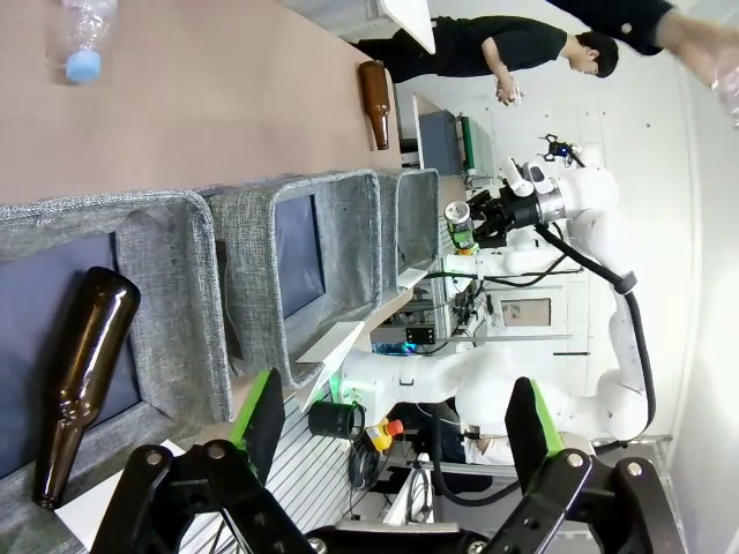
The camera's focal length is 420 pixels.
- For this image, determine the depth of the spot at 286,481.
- 30.8 inches
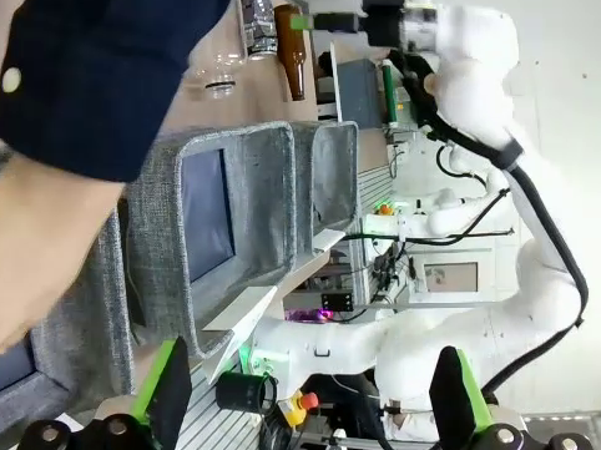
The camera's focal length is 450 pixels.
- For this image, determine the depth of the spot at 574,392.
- 132.5 inches
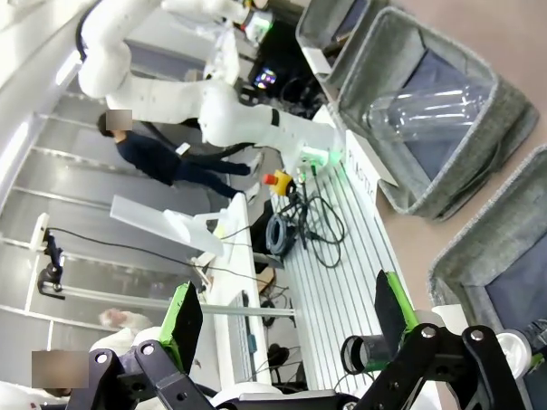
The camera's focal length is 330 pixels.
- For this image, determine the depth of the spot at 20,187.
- 114.3 inches
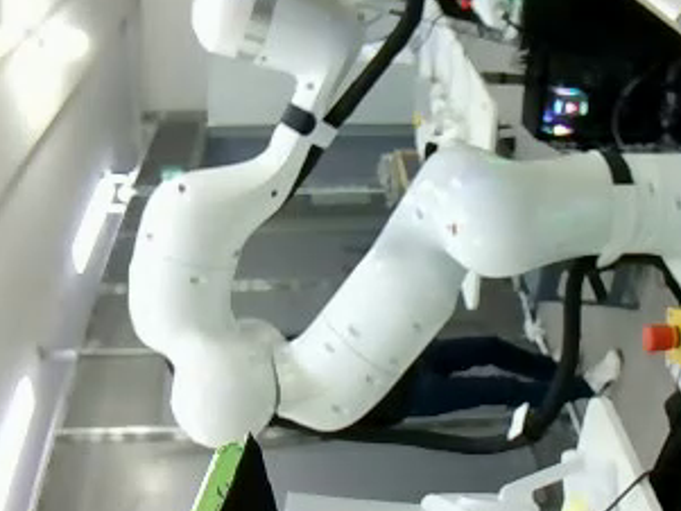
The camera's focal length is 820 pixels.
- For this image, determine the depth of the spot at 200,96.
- 239.0 inches
